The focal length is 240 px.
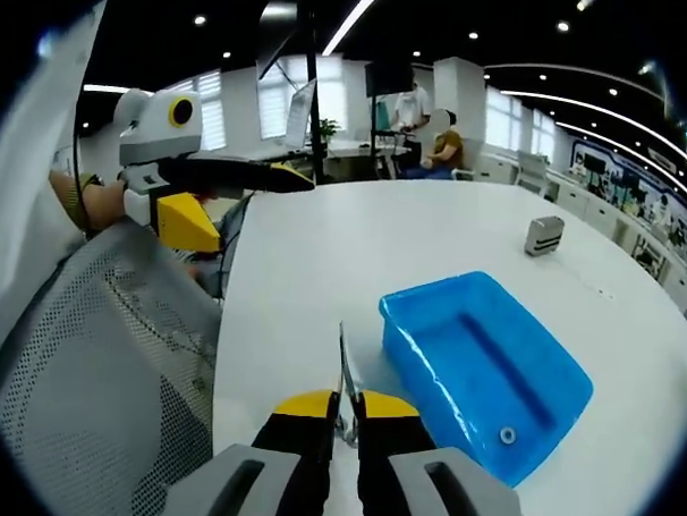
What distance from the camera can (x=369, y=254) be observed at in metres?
0.349

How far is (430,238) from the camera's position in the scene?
0.393 meters

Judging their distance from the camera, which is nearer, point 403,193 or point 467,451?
point 467,451

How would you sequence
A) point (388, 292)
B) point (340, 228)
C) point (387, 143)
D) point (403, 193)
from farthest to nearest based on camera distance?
point (387, 143), point (403, 193), point (340, 228), point (388, 292)

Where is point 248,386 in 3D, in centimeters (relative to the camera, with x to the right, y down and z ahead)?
(-8.1, 10.7, 17.0)

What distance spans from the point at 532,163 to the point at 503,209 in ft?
7.658

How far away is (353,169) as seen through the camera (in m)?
2.596

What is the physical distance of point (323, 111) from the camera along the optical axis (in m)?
3.587

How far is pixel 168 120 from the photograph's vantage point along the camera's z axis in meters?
0.132

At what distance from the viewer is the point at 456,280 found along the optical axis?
0.204 m

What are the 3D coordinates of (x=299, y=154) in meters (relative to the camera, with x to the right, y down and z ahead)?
(-0.134, -0.321, 0.686)

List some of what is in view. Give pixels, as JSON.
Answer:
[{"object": "tweezers", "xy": [345, 364]}]

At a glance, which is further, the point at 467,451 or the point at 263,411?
the point at 263,411

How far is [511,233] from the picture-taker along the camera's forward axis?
0.425 metres

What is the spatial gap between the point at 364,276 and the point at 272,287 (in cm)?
11.7

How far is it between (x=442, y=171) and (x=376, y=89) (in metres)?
0.902

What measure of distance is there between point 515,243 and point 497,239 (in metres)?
0.042

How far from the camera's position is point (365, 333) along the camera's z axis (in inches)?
8.72
